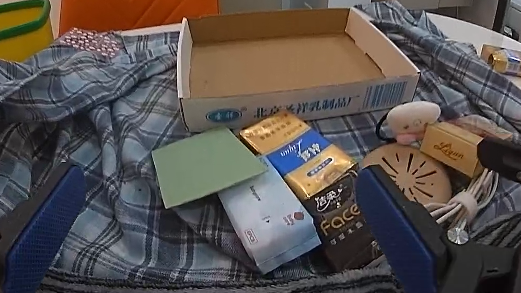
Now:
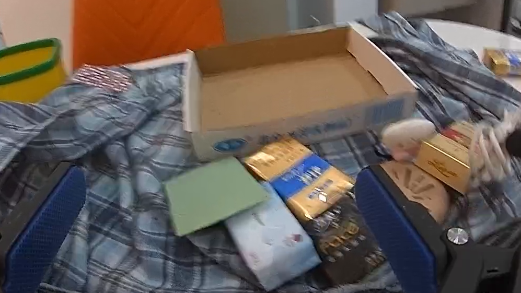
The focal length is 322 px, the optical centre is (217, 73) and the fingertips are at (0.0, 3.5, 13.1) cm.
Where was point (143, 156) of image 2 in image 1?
[129, 123]
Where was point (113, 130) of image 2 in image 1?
[98, 94]
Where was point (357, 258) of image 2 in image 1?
[361, 240]
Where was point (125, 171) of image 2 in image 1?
[109, 136]
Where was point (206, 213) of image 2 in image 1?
[195, 186]
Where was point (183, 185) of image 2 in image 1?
[171, 155]
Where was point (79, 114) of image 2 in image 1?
[64, 74]
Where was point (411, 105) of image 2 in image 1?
[412, 90]
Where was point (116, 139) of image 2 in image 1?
[102, 103]
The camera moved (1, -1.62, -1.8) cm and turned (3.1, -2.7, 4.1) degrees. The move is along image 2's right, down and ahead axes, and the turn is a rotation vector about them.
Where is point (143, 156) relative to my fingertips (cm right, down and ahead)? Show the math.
Same point in image 1: (129, 123)
Lens distortion: too large to triangulate
Depth by eye ≈ 31.8 cm
Right of the camera ≈ -7.7 cm
Down from the camera ≈ 8.6 cm
From the fingertips = (right, down, depth) - fingertips = (-7.7, 8.6, 31.8) - (0.0, 3.5, 13.1) = (-7.7, 5.1, 18.7) cm
If I closed now, would that point be between the fingertips? no
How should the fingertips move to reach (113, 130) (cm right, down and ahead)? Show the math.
Same point in image 1: (98, 94)
Lens distortion: too large to triangulate
Depth by eye ≈ 33.2 cm
Right of the camera ≈ -11.4 cm
Down from the camera ≈ 6.3 cm
From the fingertips = (right, down, depth) - fingertips = (-11.4, 6.3, 33.2) - (0.0, 3.5, 13.1) = (-11.4, 2.8, 20.1) cm
If I closed now, would that point be between the fingertips? no
